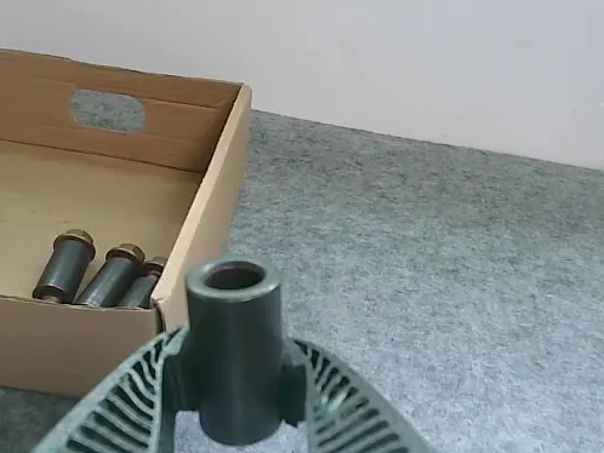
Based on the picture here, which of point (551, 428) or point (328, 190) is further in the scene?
point (328, 190)

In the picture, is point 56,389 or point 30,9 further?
point 30,9

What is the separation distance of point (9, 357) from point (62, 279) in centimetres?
5.5

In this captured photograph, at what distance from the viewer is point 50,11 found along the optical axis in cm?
43.9

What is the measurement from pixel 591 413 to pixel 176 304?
0.192 metres

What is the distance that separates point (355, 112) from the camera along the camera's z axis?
449mm

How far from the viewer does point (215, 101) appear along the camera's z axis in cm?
34.4

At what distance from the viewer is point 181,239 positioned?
21.6 cm

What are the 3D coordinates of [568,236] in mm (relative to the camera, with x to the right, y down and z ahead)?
(172, 7, 353)

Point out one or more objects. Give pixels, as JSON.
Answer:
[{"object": "upright sleeve", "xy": [231, 316]}]

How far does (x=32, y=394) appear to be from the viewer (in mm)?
231

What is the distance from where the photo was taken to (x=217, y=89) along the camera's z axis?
1.110 ft

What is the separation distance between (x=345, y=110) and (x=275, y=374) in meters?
0.365

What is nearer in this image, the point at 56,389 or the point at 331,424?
the point at 331,424

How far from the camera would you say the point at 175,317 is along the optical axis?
205 mm

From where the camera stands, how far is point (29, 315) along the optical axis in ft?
0.639

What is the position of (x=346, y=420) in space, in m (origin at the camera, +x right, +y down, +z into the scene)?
(0.008, 0.034, 0.094)

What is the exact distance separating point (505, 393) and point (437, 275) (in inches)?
3.17
